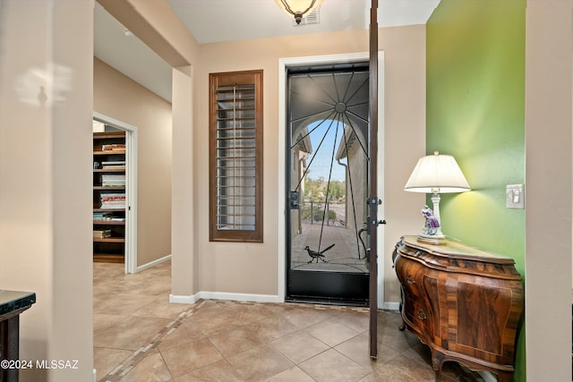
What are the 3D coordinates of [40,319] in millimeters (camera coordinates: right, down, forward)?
(-1198, 628, 1219)

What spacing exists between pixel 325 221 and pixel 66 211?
2.17 meters

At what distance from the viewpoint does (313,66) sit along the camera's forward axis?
2.75 metres

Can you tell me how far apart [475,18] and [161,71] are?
3654 millimetres

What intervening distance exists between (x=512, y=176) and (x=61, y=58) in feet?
8.13

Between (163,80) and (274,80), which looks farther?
(163,80)

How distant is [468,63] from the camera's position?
1.81 metres

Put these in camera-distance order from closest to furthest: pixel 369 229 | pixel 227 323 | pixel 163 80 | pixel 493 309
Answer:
1. pixel 493 309
2. pixel 369 229
3. pixel 227 323
4. pixel 163 80

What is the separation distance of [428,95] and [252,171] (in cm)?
195

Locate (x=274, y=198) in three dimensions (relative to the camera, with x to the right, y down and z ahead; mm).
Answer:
(-132, 78, 2732)

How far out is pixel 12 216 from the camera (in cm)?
124

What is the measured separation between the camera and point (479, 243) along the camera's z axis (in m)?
1.68

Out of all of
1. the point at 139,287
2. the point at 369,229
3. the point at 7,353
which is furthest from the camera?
the point at 139,287

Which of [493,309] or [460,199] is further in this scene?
[460,199]

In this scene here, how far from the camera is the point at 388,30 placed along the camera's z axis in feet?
8.41

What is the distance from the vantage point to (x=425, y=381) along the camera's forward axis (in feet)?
5.09

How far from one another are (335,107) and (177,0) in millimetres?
1775

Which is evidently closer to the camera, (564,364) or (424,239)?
(564,364)

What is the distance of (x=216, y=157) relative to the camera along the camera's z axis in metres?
2.83

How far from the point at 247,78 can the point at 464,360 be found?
2961 mm

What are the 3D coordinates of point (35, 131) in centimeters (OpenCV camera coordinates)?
(-124, -30, 123)

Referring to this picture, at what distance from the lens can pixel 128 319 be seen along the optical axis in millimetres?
2346

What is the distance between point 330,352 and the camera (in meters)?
1.85
